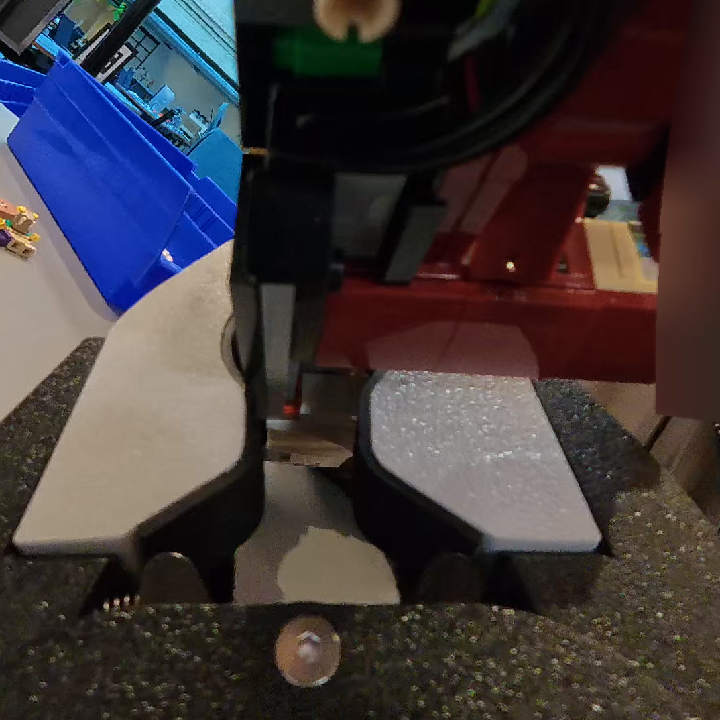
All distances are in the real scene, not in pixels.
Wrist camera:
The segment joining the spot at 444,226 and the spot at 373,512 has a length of 3.9 centimetres.
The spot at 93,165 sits 39.8 centimetres from the camera.
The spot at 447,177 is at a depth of 6.0 centimetres.
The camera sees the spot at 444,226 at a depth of 6.6 centimetres.
